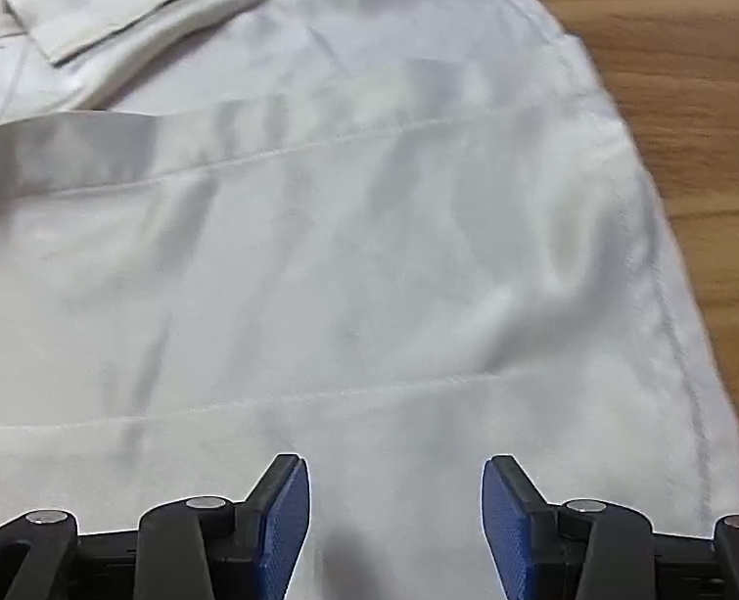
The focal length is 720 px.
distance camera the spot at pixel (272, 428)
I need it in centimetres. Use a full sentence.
The distance between the lens and the spot at pixel (272, 428) is 19.0 centimetres.
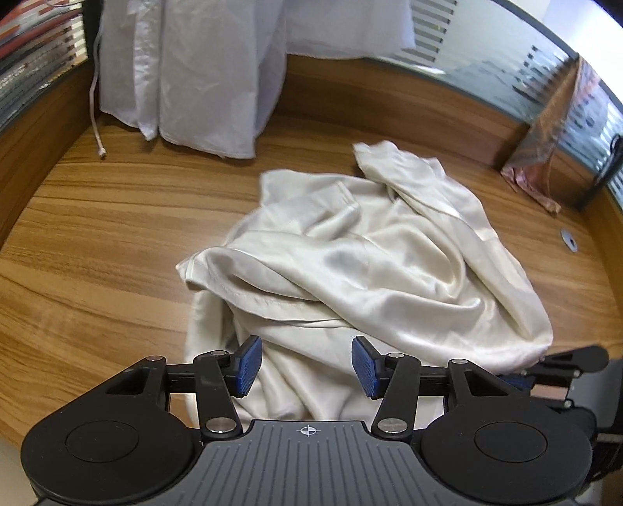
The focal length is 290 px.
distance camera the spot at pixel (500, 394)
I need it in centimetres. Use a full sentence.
The distance between the lens and the spot at pixel (500, 394) is 6.7 centimetres.
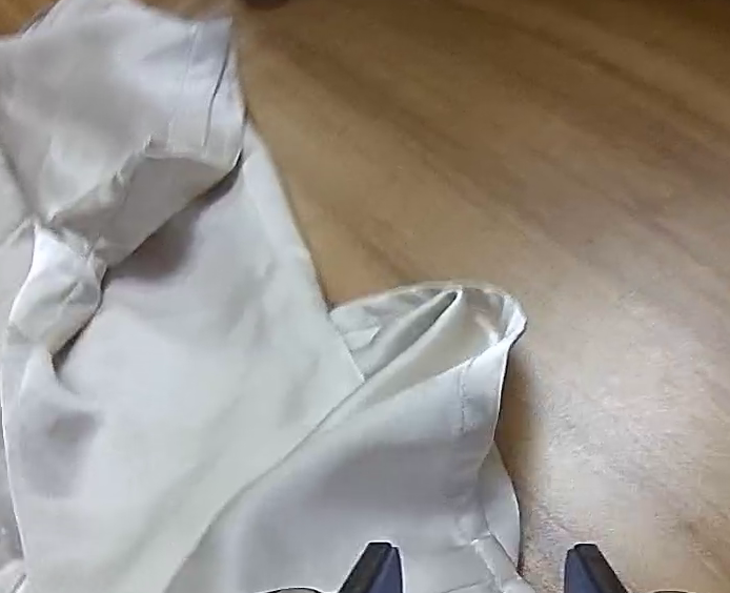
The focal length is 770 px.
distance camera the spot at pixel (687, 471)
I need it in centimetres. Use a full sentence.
The distance between the lens and the spot at pixel (687, 471) is 22.7 centimetres.
